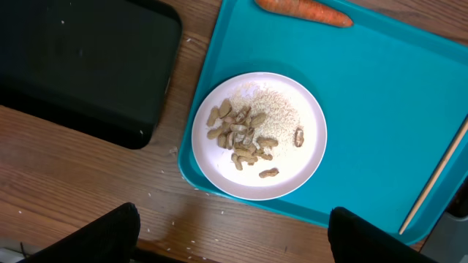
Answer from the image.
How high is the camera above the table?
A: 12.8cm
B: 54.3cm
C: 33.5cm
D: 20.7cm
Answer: C
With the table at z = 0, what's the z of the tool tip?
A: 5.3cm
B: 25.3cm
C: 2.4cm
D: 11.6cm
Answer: B
